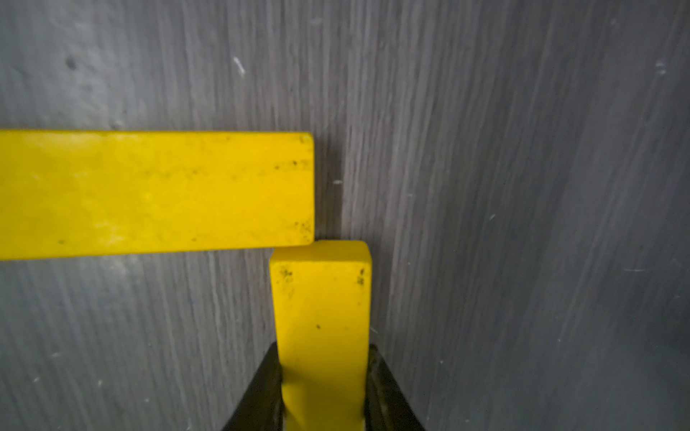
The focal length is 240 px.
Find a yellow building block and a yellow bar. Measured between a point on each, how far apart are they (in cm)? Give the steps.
Yellow building block: at (322, 273), depth ~ 6.9 cm
Yellow bar: at (99, 192), depth ~ 5.7 cm
Difference across the image ~ 5.6 cm
Depth difference = 6.9 - 5.7 = 1.2 cm
Total distance = sqrt(difference across the image**2 + depth difference**2) = sqrt(5.6**2 + 1.2**2) = 5.7 cm
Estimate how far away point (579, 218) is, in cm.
9.8
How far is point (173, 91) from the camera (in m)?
0.067
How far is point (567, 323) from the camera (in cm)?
11.3
